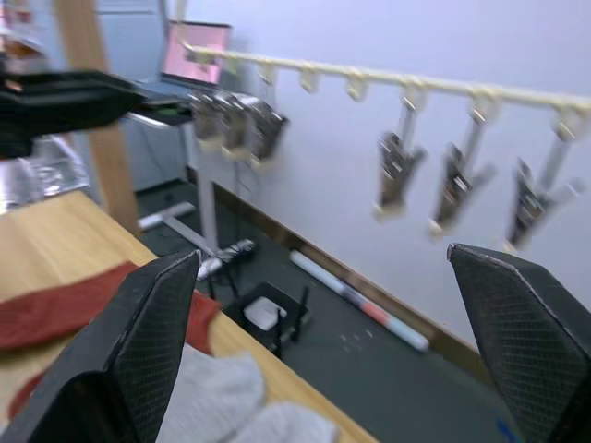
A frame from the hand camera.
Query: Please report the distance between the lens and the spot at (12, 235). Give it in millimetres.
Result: 492 mm
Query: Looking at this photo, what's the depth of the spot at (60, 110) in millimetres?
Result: 214 mm
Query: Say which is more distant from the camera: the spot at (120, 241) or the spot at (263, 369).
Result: the spot at (120, 241)
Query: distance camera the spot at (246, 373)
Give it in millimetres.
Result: 327 mm
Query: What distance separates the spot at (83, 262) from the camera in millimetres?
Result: 448 mm
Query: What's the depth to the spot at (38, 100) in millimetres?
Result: 206 mm
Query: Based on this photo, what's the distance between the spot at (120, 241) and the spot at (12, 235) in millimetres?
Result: 152 mm
